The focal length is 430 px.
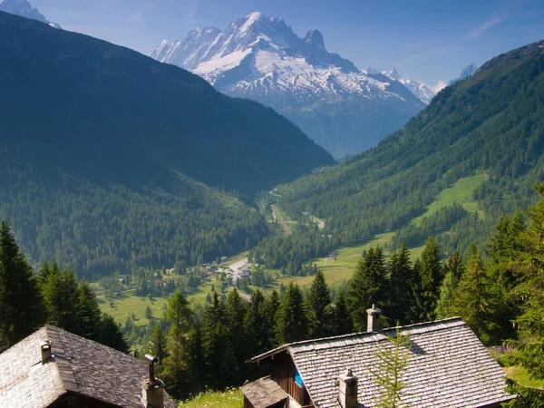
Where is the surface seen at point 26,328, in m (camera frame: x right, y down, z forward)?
(-22.74, 11.56, 39.84)

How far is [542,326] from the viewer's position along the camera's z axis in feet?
59.7

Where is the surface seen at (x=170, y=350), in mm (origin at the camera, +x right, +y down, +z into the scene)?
(-12513, 18124, 53188)

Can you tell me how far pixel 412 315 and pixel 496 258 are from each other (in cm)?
1306

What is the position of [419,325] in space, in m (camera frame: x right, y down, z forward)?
(9.05, 7.43, 26.39)

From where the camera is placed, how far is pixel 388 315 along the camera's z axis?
58812 mm

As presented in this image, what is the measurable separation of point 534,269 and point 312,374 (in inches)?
539

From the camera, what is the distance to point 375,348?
945 inches

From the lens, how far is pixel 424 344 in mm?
25078

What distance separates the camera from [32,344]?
23.9m

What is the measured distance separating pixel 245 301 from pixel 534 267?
190 feet

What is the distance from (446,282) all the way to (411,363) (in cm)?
3053

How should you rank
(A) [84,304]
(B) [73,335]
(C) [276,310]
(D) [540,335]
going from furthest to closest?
(C) [276,310]
(A) [84,304]
(B) [73,335]
(D) [540,335]

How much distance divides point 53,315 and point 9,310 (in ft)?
25.2

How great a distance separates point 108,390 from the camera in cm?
2031

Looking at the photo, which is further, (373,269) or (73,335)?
(373,269)

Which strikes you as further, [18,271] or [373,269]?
[373,269]

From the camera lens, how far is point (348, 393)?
67.2ft

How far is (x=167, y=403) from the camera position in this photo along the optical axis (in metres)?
22.6

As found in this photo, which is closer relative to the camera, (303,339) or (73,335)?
(73,335)

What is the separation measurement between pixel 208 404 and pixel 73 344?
11.7m

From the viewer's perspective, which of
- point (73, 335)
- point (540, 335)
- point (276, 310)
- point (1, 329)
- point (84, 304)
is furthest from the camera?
point (276, 310)

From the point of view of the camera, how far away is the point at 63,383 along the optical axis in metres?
18.6
